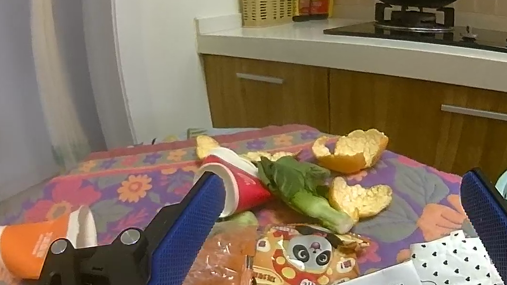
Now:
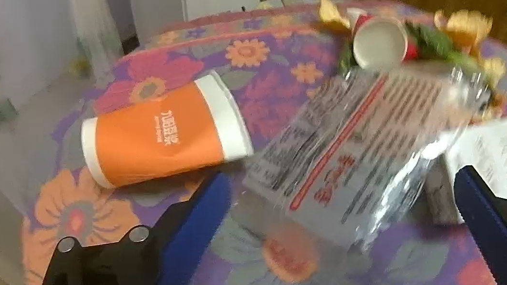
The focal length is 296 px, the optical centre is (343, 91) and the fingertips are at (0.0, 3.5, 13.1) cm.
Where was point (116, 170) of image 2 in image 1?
[12, 267]
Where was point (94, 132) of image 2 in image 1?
[1, 236]
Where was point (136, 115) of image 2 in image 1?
[30, 230]
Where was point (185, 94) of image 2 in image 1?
[63, 222]
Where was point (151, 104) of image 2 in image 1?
[45, 224]
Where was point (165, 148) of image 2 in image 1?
[35, 259]
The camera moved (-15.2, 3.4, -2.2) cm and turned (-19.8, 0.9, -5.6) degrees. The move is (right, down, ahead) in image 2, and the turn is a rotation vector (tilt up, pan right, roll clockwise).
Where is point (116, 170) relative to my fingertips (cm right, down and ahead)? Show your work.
In image 1: (12, 267)
Lens distortion: too large to triangulate
Depth by eye ≈ 14.0 cm
Right of the camera ≈ -14.3 cm
Down from the camera ≈ 4.9 cm
Offset = (right, down, depth) - fingertips = (-14.3, 4.9, 14.0) - (0.0, 3.5, 13.1) = (-14.3, 1.4, 0.9) cm
Would the fingertips close on that exact spot? no
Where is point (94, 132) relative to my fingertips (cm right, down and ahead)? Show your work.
In image 1: (1, 236)
Lens distortion: too large to triangulate
Depth by eye ≈ 13.8 cm
Right of the camera ≈ -15.9 cm
Down from the camera ≈ 2.6 cm
Offset = (right, down, depth) - fingertips = (-15.9, 2.6, 13.8) - (0.0, 3.5, 13.1) = (-15.9, -0.9, 0.7) cm
Would the fingertips close on that exact spot? no
